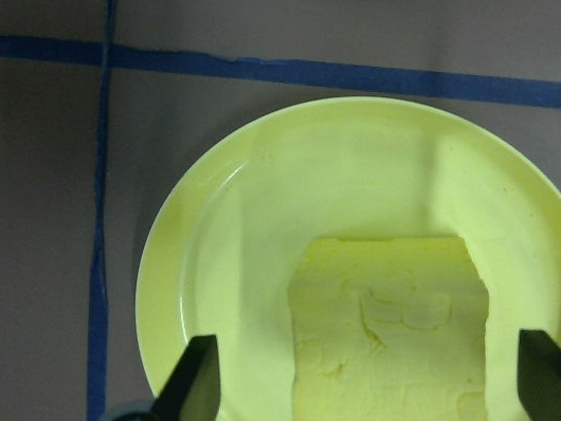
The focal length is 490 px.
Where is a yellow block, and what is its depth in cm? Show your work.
Pixel: (388, 325)
Edges: (293, 328), (485, 328)
Apparent span = 485 - 293 = 192 px
Real span ≈ 6.5 cm
Depth = focal length * real span / apparent span = 490 * 6.5 / 192 = 16.6 cm
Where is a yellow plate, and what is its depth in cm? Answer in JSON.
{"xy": [220, 231], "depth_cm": 22.1}
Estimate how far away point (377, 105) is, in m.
0.200
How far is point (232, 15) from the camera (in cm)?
21.1
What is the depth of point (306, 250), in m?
0.216
